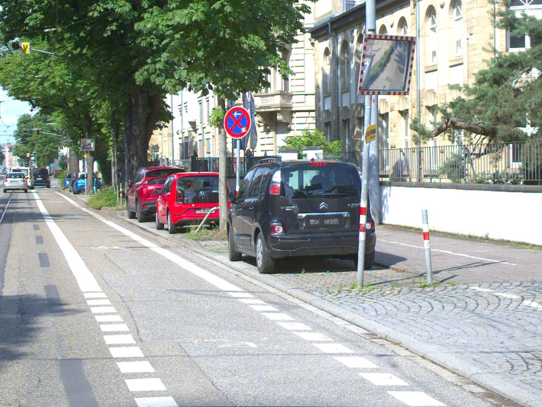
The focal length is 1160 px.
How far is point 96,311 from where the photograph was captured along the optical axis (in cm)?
1279

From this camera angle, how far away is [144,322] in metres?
11.9

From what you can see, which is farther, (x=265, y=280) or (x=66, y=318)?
(x=265, y=280)

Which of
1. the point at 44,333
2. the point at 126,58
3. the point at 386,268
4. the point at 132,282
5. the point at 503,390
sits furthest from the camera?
the point at 126,58

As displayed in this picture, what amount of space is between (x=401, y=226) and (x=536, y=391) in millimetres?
18058

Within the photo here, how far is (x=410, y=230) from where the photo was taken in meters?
26.0

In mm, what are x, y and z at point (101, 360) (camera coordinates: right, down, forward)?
(-1402, 1285, 9566)

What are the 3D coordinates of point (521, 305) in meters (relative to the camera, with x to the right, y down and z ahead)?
(2.81, 1.13, 13.08)

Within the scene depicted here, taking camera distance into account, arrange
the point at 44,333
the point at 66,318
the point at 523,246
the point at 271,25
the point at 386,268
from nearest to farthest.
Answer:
the point at 44,333
the point at 66,318
the point at 386,268
the point at 523,246
the point at 271,25

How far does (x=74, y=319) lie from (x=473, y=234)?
11817mm

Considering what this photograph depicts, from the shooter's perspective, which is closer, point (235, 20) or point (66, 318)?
point (66, 318)

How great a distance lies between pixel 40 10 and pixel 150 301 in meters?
33.3

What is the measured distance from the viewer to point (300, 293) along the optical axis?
1509 cm

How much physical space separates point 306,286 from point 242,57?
10595 millimetres

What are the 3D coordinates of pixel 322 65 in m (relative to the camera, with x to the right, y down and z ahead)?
(2.94, -7.86, 66.53)

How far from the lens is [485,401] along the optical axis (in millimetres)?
8507

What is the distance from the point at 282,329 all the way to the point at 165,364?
2.49 metres

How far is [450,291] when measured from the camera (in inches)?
574

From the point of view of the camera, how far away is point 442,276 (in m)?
16.3

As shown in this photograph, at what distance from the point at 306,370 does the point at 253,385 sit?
83 cm

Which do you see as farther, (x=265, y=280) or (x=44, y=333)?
(x=265, y=280)

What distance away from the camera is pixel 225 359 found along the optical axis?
9.74 metres

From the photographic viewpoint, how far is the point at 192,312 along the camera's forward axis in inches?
498
